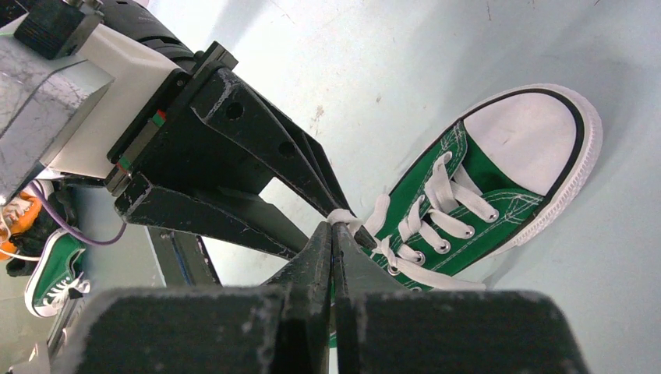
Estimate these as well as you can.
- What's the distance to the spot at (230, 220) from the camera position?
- 0.163 meters
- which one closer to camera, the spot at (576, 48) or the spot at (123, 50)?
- the spot at (123, 50)
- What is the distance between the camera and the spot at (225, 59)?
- 0.140 meters
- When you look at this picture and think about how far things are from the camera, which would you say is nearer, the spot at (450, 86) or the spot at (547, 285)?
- the spot at (547, 285)
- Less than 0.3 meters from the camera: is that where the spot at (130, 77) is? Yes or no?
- yes
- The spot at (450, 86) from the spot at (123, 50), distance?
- 0.227 meters
